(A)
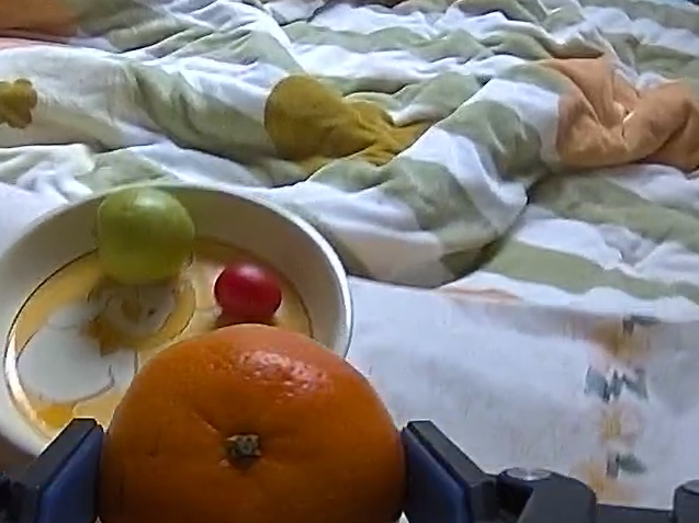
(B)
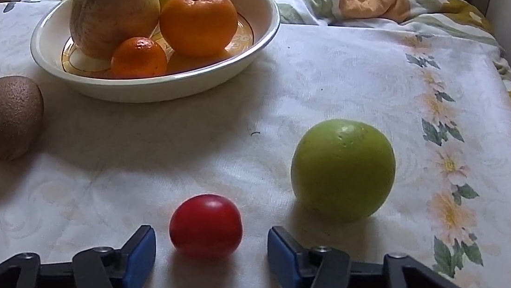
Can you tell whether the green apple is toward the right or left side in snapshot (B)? right
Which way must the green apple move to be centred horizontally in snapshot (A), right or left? right
